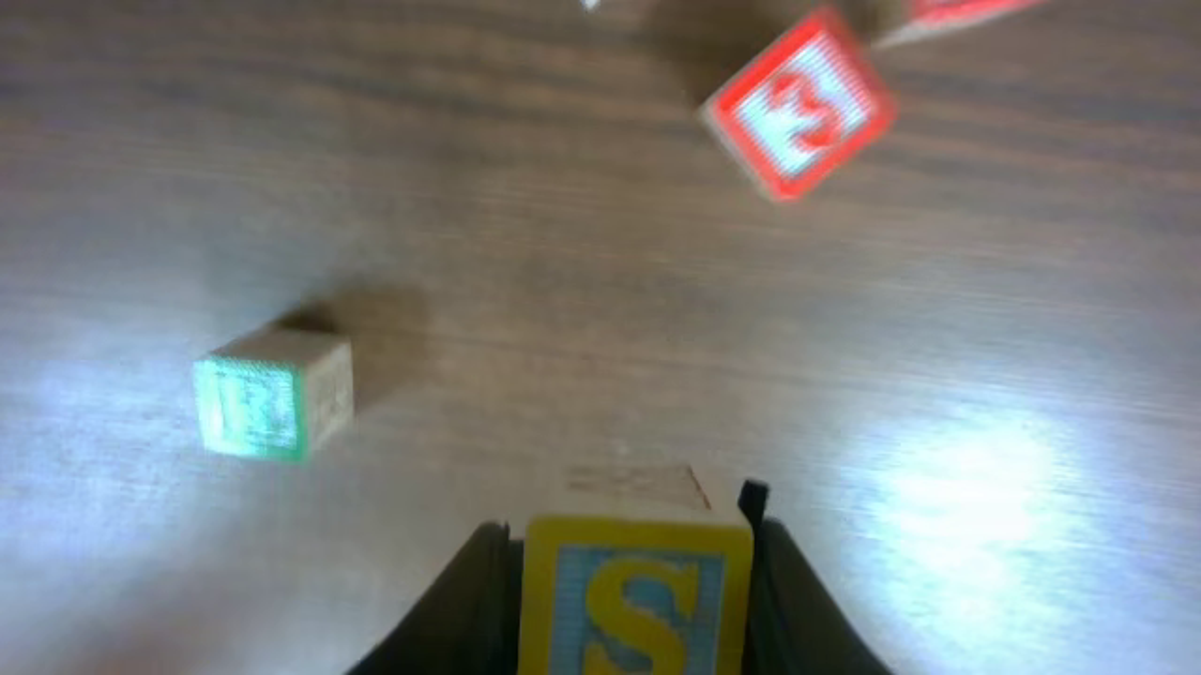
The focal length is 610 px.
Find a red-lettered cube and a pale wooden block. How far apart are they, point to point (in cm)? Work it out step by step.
Red-lettered cube: at (798, 111), depth ≈ 13.9 cm
Pale wooden block: at (273, 381), depth ≈ 17.3 cm
Gap across the image ≈ 15.3 cm
Depth gap = 17.3 - 13.9 = 3.4 cm
Distance = sqrt(gap across the image^2 + depth gap^2) = sqrt(15.3^2 + 3.4^2) = 15.7 cm
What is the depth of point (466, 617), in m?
0.065
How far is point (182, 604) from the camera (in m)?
0.244
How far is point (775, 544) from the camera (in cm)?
7.8
